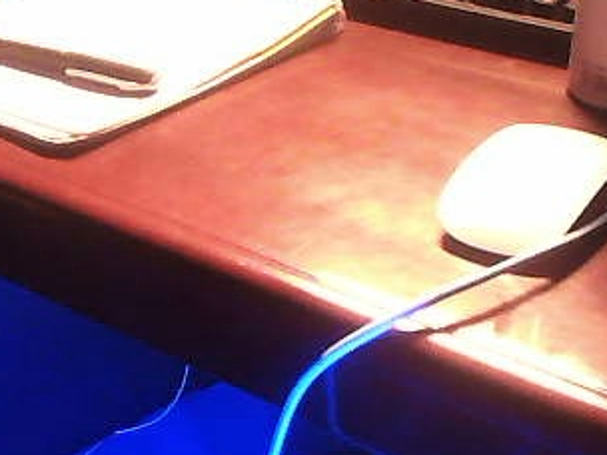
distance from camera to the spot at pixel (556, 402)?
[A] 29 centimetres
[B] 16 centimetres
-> A
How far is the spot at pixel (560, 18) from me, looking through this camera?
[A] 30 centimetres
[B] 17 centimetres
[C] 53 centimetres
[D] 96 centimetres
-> C
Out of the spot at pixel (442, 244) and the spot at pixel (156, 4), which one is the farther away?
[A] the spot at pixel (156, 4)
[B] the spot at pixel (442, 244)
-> A
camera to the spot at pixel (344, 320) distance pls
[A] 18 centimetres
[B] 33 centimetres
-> B
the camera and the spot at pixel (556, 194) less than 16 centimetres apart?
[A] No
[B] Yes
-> A
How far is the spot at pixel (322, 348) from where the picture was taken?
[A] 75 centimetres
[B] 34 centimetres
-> B
